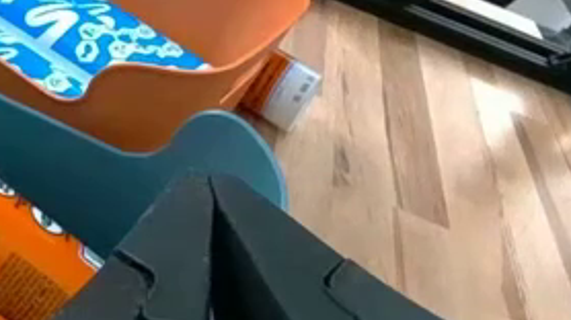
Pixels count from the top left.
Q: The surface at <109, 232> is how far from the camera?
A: ~32 cm.
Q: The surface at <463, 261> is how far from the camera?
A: ~50 cm.
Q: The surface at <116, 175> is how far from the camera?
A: ~30 cm.
